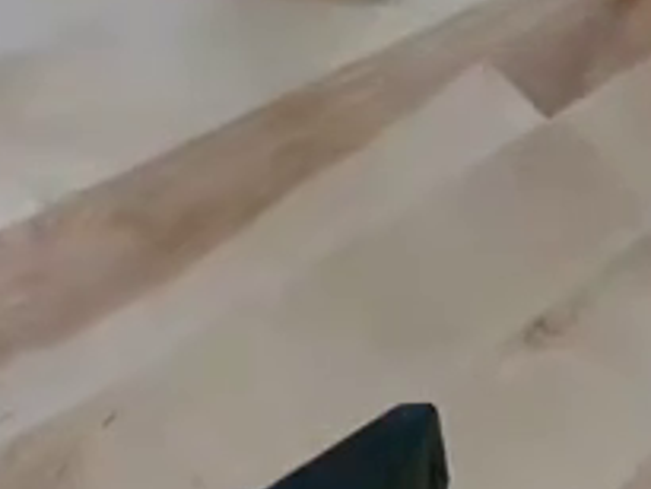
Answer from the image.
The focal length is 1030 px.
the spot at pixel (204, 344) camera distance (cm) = 24.8
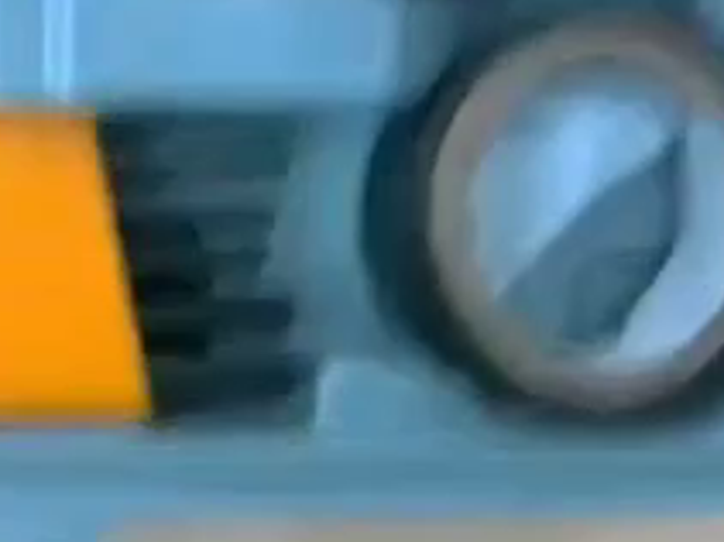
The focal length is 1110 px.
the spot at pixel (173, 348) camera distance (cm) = 12.6
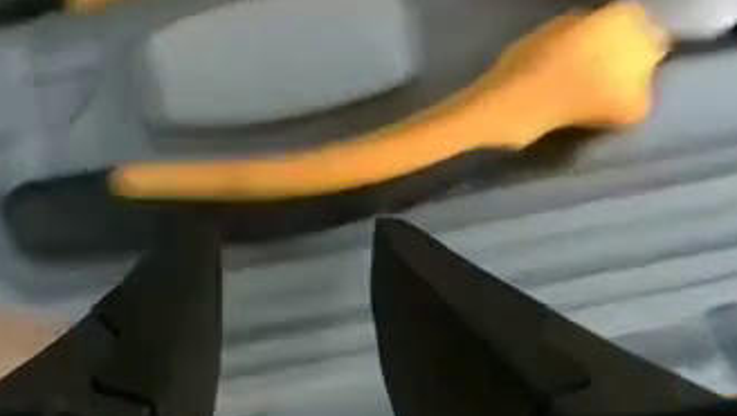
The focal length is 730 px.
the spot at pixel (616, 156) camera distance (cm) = 13.2
